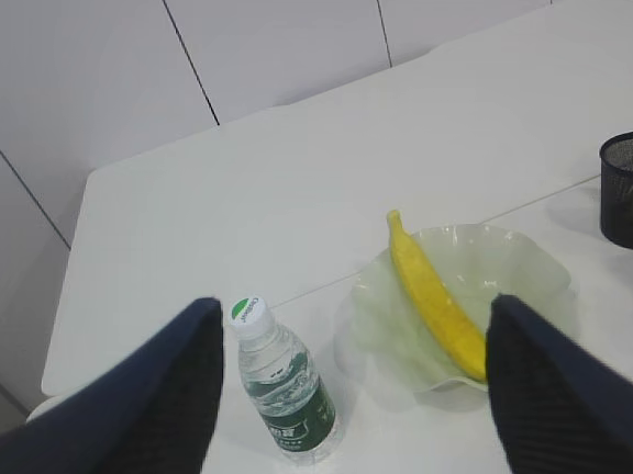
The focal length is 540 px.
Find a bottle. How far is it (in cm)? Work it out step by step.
Pixel: (285, 388)
Edges: (249, 394), (314, 365)
Size in pixels = √((314 − 249)² + (394 − 365)²) = 71 px
Physical size ≈ 5.6 cm
Distance = focal length × physical size ÷ size in pixels = 540 × 5.6 ÷ 71 = 42.6 cm
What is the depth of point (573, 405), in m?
0.077
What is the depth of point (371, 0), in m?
1.091
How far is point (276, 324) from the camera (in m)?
0.426
